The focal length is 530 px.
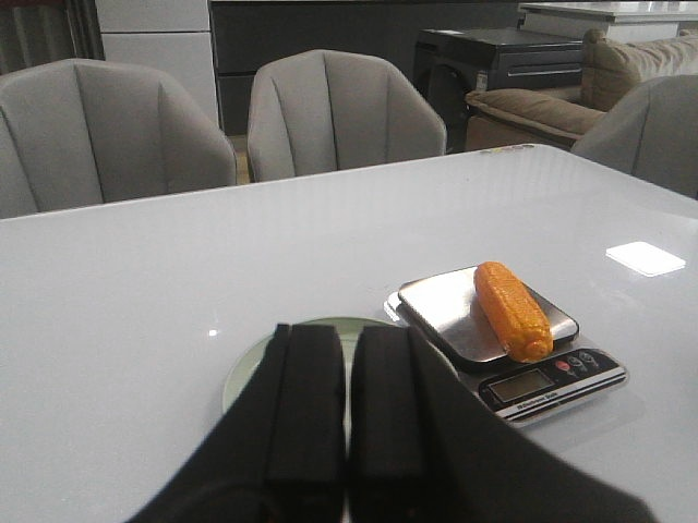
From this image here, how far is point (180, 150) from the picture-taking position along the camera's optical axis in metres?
1.09

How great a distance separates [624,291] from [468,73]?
5.474 ft

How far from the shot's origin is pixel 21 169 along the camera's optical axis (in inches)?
38.92

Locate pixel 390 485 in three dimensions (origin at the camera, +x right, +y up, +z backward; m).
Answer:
(0.006, -0.036, -0.078)

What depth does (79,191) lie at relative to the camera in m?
1.07

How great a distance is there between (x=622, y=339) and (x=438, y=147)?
30.35 inches

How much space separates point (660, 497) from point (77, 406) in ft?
1.53

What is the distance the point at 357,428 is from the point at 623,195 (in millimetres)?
950

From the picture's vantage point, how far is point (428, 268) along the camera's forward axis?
2.231ft

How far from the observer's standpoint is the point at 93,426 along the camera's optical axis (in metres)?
0.44

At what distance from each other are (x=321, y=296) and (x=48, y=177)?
0.70m

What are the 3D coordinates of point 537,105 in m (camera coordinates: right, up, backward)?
(0.624, 0.442, -1.795)

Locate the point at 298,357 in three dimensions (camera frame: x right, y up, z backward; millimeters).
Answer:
(-10, -22, -99)

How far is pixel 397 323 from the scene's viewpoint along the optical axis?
1.850 feet

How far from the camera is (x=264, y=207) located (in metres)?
0.85

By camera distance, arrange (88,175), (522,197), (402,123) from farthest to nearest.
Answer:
(402,123) > (88,175) > (522,197)

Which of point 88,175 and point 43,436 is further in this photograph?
point 88,175

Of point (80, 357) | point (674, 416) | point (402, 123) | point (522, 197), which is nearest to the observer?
point (674, 416)

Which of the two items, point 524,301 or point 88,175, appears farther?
point 88,175

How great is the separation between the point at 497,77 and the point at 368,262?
158.1 centimetres

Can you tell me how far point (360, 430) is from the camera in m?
0.09

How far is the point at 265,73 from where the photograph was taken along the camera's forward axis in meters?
1.22
